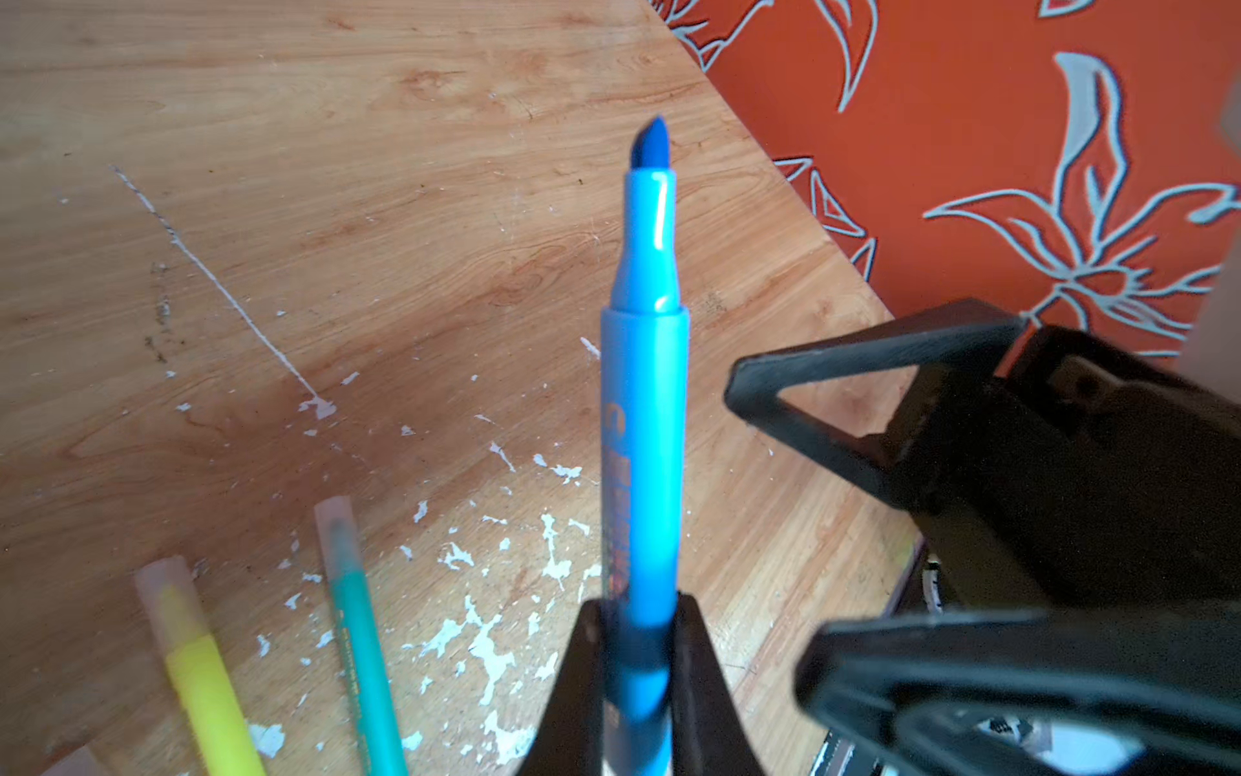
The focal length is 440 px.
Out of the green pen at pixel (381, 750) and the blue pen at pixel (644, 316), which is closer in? The blue pen
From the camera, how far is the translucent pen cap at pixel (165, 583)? About 18.4 cm
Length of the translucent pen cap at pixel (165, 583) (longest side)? About 3.5 cm
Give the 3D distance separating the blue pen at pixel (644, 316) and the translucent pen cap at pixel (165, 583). About 24.8 cm
